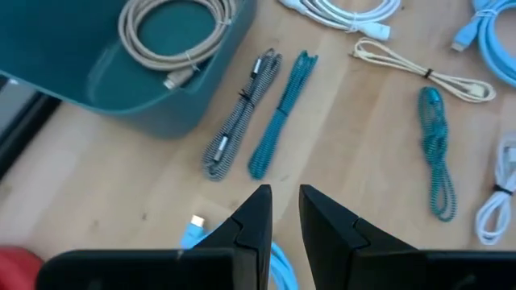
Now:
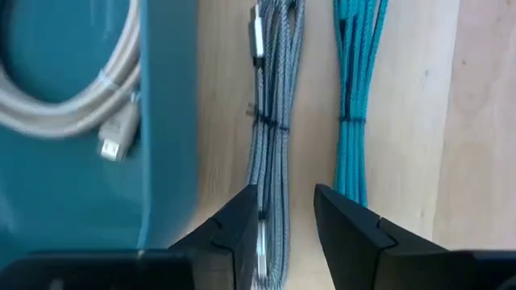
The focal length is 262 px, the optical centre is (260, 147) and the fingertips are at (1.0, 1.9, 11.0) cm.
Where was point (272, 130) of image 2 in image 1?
[247, 104]
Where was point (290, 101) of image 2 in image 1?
[259, 96]
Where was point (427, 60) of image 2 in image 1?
[320, 106]
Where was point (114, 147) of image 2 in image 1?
[171, 84]
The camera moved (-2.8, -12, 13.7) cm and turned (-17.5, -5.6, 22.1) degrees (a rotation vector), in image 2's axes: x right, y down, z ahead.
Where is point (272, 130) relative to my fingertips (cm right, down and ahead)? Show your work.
Match in image 1: (247, 104)
Lens distortion: small
Corrected for the turn = (247, 104) rotated by (17.5, 5.6, -22.1) degrees = (239, 21)
Disparity in y = 21 - 130 = -109 px
Pixels from centre = 21 - 147 = -126 px
Depth = (focal length * move down - pixels from centre * move ahead) / disparity = (262 * (-12) - (-126) * 13.7) / (-109) = (-3144 - (-1726.2)) / (-109) = -1417.8 / (-109) = 13.0 cm
Right of the camera = (x - centre x) * depth / focal length = (272 - 260) * 13.0 / 262 = 0.6 cm
Down from the camera = (y - centre y) * depth / focal length = (130 - 147) * 13.0 / 262 = -0.8 cm
Offset = (right, down, depth) - fingertips = (0.6, -0.8, 13.0) - (1.0, 1.9, 11.0) = (-0.4, -2.7, 2.0) cm
Between the fingers? no
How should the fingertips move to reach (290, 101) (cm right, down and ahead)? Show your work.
Match in image 1: (259, 96)
Lens distortion: small
Corrected for the turn = (259, 96) rotated by (17.5, 5.6, -22.1) degrees = (248, 6)
Disparity in y = 6 - 101 = -95 px
Pixels from centre = 6 - 147 = -141 px
Depth = (focal length * move down - pixels from centre * move ahead) / disparity = (262 * (-12) - (-141) * 13.7) / (-95) = (-3144 - (-1931.7)) / (-95) = -1212.3 / (-95) = 12.8 cm
Right of the camera = (x - centre x) * depth / focal length = (290 - 260) * 12.8 / 262 = 1.5 cm
Down from the camera = (y - centre y) * depth / focal length = (101 - 147) * 12.8 / 262 = -2.2 cm
Offset = (right, down, depth) - fingertips = (1.5, -2.2, 12.8) - (1.0, 1.9, 11.0) = (0.5, -4.1, 1.8) cm
Between the fingers? no
